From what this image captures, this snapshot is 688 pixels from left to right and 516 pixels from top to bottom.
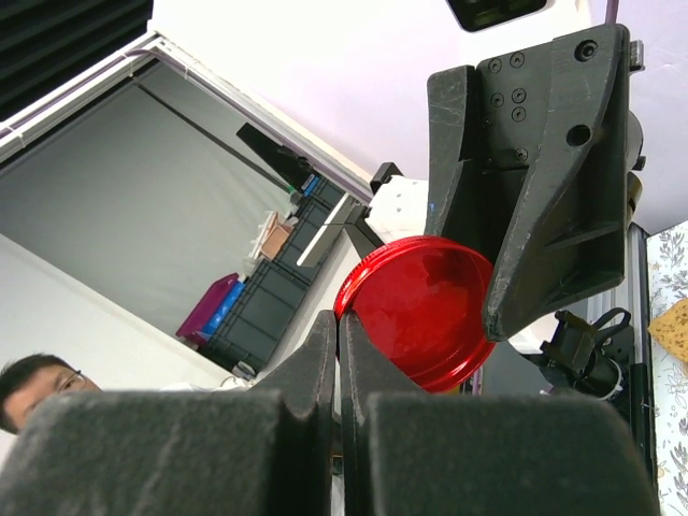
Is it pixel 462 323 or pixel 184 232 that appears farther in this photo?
pixel 184 232

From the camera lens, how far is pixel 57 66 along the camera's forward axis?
2.36 m

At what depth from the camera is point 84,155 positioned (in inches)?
107.56

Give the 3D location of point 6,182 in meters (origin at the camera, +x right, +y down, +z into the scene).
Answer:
(-1.989, -0.475, 2.461)

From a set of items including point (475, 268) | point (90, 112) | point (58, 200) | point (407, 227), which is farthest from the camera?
point (90, 112)

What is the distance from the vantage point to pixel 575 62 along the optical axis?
0.499 feet

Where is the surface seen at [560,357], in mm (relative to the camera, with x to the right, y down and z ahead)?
(273, 119, 529)

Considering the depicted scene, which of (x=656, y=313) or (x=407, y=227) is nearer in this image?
(x=407, y=227)

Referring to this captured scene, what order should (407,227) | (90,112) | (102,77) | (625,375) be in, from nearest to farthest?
(407,227) → (625,375) → (102,77) → (90,112)

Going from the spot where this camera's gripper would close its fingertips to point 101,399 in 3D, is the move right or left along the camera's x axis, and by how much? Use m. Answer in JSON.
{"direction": "left", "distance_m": 0.019}

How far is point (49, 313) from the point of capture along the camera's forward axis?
2188mm

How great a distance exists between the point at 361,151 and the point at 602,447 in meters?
0.85

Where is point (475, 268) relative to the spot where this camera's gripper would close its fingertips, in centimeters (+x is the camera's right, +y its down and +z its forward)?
(4.8, -1.7, 0.2)

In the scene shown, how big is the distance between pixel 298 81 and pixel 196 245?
2.23 m

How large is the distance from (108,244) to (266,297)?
3.395ft

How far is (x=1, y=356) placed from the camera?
2.02 meters

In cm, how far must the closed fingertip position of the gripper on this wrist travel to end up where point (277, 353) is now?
238.5

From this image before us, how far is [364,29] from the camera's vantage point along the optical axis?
0.66m

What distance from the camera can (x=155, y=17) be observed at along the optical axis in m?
0.80

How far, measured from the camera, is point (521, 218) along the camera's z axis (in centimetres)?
14.9

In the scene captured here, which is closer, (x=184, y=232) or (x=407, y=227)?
(x=407, y=227)

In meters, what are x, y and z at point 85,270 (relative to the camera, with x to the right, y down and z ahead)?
(-1.516, 0.044, 2.451)

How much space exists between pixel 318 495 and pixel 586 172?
0.16m

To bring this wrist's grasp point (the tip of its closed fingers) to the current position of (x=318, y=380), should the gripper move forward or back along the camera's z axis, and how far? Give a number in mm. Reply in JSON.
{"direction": "back", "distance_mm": 66}

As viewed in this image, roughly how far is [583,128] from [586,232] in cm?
4.1

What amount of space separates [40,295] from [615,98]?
105.50 inches

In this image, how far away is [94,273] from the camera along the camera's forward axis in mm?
2466
